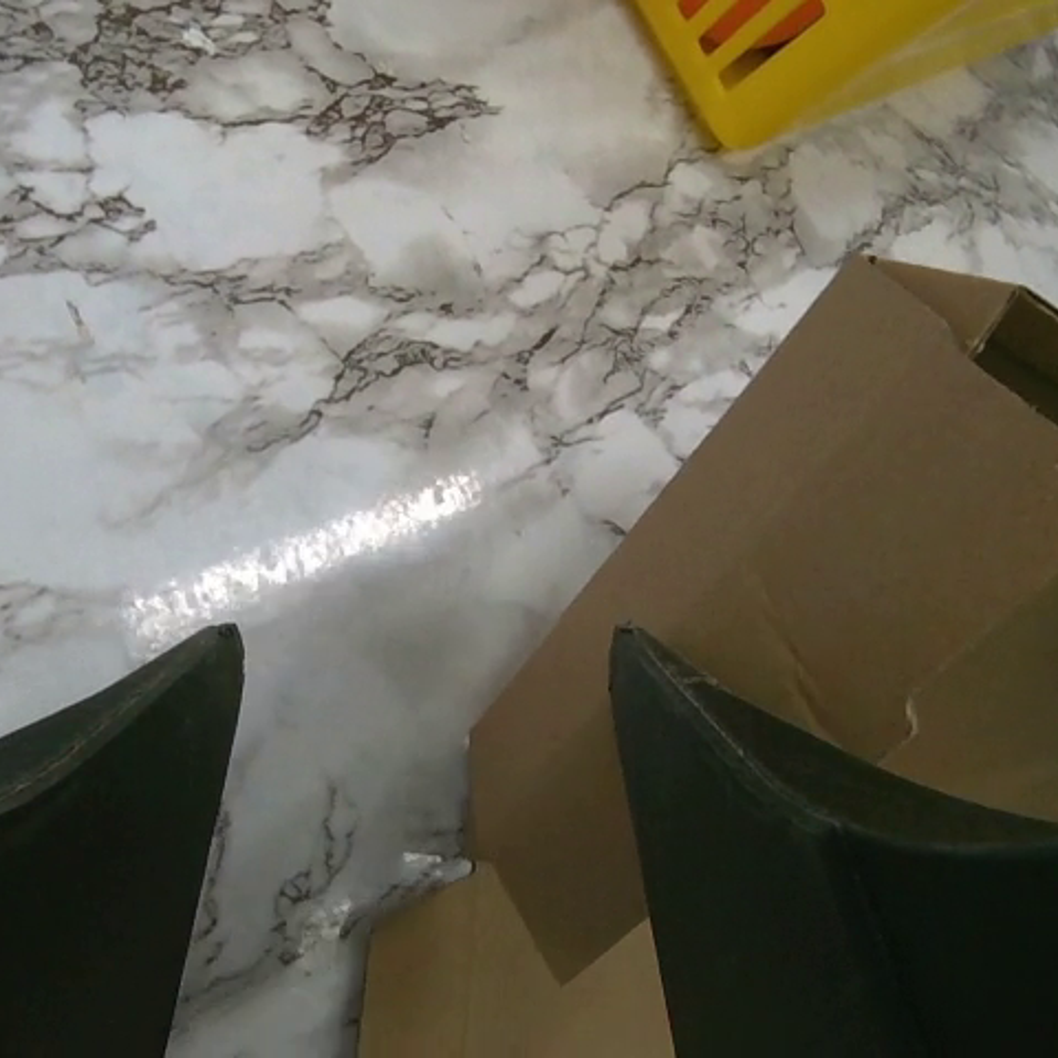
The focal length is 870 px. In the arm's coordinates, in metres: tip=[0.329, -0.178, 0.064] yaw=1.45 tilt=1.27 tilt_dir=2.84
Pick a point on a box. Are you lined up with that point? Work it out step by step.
Box: pixel (902, 552)
Going straight down, the gripper lands at: (321, 690)
Offset right in the image ≈ 0.045 m
Offset up in the image ≈ 0.006 m
Image right, in the arm's axes = (cos(yaw), sin(yaw)) = (cos(1.45), sin(1.45)) = (0.121, 0.993)
Image up, in the arm's axes = (-sin(yaw), cos(yaw)) = (-0.993, 0.121)
Move = offset right · image right + offset up · image up = 0.045 · (0.121, 0.993) + 0.006 · (-0.993, 0.121) = (-0.001, 0.045) m
Target = tip + move = (0.329, -0.178) + (-0.001, 0.045) = (0.328, -0.133) m
Length of the move = √((-0.001)² + 0.045²) = 0.045 m
Lined up (within 0.02 m)? 0.045 ≥ 0.02, so no
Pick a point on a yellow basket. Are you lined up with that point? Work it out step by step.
Yellow basket: pixel (862, 49)
Going straight down, the gripper lands at: (321, 690)
Offset right in the image ≈ 0.134 m
Offset up in the image ≈ 0.192 m
Image right, in the arm's axes = (cos(yaw), sin(yaw)) = (cos(1.45), sin(1.45)) = (0.121, 0.993)
Image up, in the arm's axes = (-sin(yaw), cos(yaw)) = (-0.993, 0.121)
Move = offset right · image right + offset up · image up = 0.134 · (0.121, 0.993) + 0.192 · (-0.993, 0.121) = (-0.174, 0.156) m
Target = tip + move = (0.329, -0.178) + (-0.174, 0.156) = (0.155, -0.022) m
Length of the move = √((-0.174)² + 0.156²) = 0.234 m
Lined up (within 0.02 m)? 0.234 ≥ 0.02, so no
